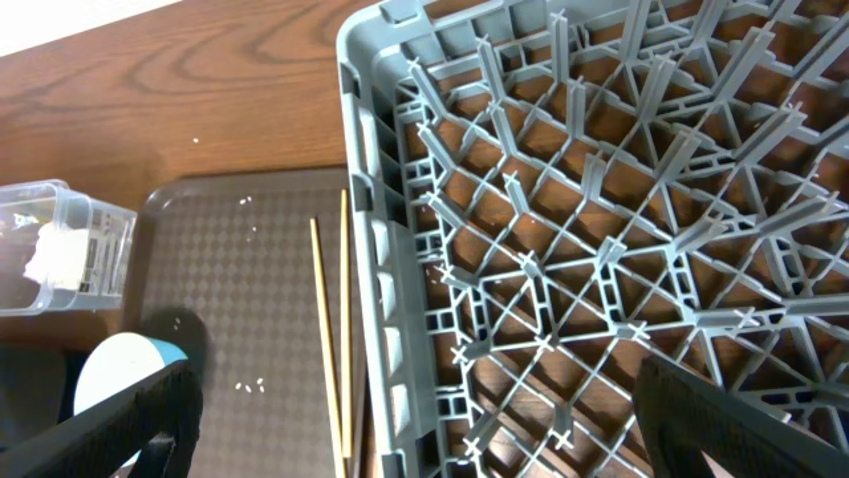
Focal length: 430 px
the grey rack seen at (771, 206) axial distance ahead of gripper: 21.1 cm
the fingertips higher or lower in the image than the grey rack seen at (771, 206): Lower
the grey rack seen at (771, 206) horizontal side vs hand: Right
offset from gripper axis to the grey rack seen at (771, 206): Right: 24.4 cm; down: 3.3 cm
